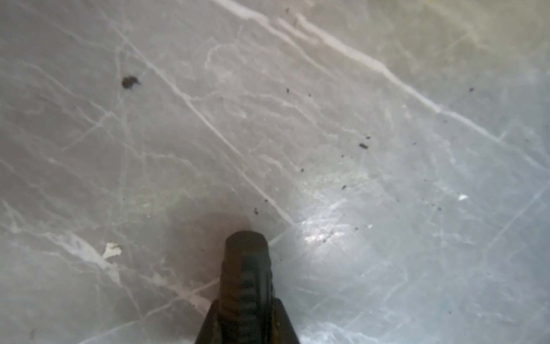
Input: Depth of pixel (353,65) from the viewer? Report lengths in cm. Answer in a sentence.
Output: Measured from the camera, pixel (353,65) is 8.2cm away.
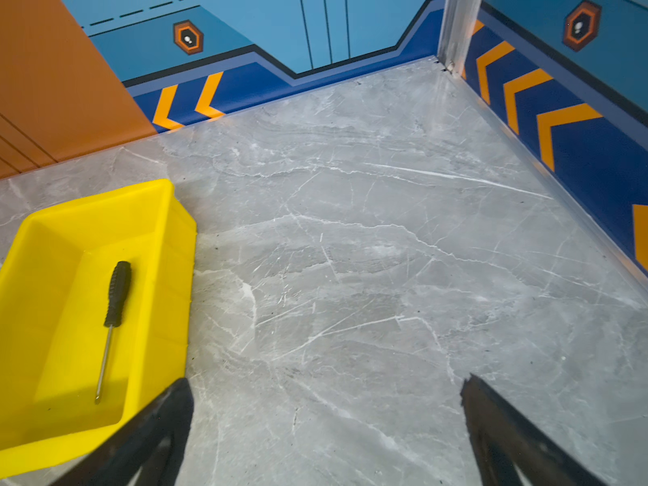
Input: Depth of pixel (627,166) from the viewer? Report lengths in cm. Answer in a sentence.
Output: Measured from the camera, pixel (627,166) is 29.9cm away.
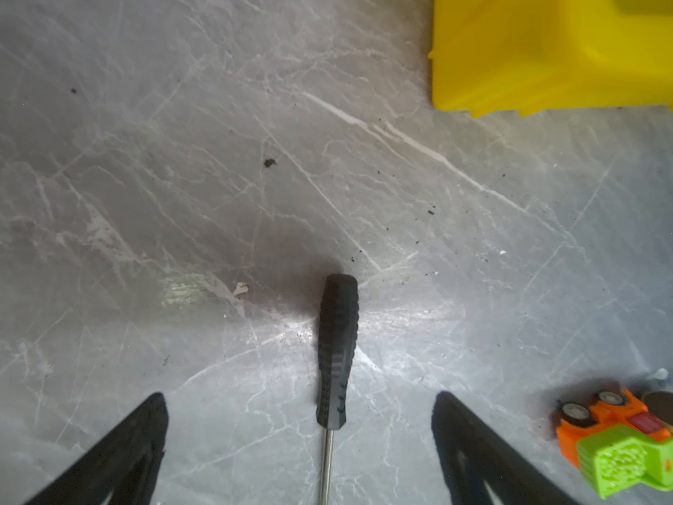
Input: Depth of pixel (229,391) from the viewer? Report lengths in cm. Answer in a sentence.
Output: Measured from the camera, pixel (229,391) is 14.5cm away.
